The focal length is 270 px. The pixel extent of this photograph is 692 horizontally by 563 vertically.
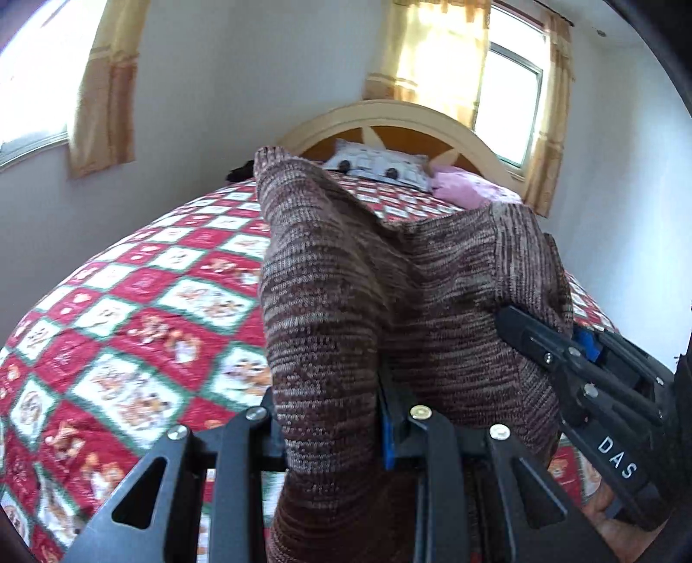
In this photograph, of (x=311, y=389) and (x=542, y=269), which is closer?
(x=311, y=389)

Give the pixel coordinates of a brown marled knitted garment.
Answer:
(389, 295)

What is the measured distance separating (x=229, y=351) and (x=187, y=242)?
0.311 m

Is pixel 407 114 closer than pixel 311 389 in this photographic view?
No

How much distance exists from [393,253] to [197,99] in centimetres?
195.0

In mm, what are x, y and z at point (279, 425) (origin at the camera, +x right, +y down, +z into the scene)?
(-17, 38, 69)

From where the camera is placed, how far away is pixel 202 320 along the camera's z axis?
31.0 cm

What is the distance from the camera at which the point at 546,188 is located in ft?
4.432

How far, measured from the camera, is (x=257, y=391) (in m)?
0.243

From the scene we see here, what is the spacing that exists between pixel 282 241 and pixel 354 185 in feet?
3.907

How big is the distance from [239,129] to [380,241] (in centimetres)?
204.3

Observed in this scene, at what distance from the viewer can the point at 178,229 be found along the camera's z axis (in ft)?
1.682

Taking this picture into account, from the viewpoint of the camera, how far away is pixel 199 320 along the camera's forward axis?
0.309 metres

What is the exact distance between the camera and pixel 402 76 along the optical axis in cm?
123.5

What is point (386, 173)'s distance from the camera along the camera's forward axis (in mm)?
1333

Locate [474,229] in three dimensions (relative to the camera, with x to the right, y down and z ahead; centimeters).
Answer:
(7.6, -3.6, 12.9)

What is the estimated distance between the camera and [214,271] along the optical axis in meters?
0.407
